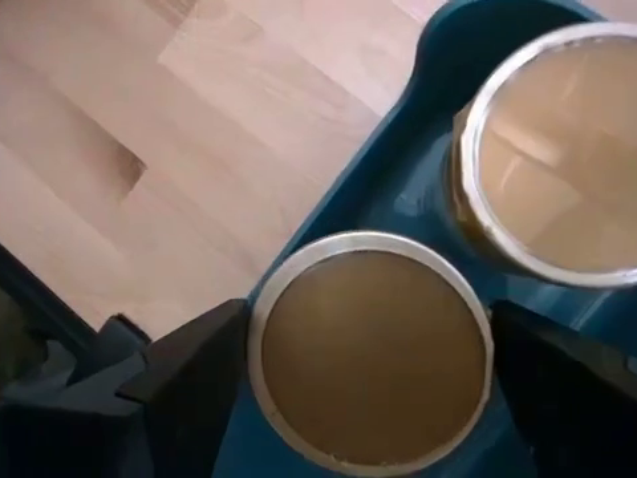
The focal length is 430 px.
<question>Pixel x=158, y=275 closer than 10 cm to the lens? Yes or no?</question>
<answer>no</answer>
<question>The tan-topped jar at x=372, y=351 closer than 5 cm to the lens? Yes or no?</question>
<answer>no</answer>
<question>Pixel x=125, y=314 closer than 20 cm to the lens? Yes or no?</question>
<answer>no</answer>
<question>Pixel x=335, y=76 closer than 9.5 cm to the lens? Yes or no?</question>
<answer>no</answer>
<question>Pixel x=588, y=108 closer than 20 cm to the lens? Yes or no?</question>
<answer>yes</answer>
